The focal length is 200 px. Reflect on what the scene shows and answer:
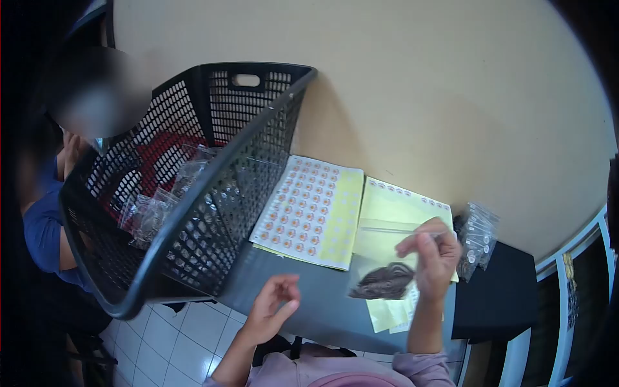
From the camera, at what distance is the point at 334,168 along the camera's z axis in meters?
0.635

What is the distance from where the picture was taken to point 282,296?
0.289m

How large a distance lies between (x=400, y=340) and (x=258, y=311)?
1.111 ft

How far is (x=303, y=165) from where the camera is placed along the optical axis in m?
0.622

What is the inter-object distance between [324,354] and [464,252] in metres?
0.530

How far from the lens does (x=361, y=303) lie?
41.5 cm

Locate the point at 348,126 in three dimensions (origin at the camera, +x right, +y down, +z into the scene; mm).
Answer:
(75, -208, 505)

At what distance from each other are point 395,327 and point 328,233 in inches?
11.39

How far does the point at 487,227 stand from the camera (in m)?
0.527

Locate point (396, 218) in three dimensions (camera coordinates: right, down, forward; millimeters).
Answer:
(222, 43, 545)

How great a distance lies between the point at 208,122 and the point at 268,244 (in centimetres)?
46.5

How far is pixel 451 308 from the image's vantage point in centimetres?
40.4

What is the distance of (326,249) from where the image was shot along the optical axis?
47.2cm

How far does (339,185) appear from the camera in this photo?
59.3 centimetres

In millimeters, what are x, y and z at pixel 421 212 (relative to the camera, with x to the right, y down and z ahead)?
(321, 29, 574)

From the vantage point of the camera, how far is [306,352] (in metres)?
0.371

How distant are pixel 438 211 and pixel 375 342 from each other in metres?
0.457
